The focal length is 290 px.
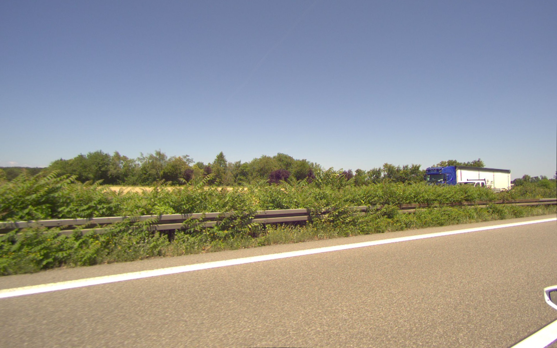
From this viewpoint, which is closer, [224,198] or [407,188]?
[224,198]

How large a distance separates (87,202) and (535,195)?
1984 cm

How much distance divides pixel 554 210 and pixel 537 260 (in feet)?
43.8

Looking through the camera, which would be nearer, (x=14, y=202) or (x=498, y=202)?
(x=14, y=202)

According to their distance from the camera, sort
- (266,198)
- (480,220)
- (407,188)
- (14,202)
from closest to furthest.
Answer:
(14,202), (266,198), (407,188), (480,220)

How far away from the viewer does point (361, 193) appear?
8781 mm

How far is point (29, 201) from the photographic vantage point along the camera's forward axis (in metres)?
5.19

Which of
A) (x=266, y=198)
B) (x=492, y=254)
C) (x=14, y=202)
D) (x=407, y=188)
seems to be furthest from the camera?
(x=407, y=188)

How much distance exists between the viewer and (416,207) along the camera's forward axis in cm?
958

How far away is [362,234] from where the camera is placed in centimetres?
751

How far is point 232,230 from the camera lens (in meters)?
6.51

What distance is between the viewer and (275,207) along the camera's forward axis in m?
7.37

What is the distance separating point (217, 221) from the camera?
6.37 meters

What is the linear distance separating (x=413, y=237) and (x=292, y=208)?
3.11 metres

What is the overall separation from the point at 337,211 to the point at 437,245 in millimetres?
2587

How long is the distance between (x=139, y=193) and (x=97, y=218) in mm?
2292

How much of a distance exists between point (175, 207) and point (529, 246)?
805 cm

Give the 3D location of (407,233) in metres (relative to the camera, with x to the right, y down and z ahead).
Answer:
(3.52, 1.52, 7.92)

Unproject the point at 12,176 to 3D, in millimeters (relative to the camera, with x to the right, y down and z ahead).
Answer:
(-5274, 4, 5607)

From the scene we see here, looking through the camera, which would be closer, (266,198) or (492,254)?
(492,254)

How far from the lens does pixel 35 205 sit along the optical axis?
491 cm

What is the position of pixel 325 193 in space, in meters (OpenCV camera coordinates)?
(1.41, 0.52, 8.88)

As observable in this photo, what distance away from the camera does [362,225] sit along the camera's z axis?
7.91 m
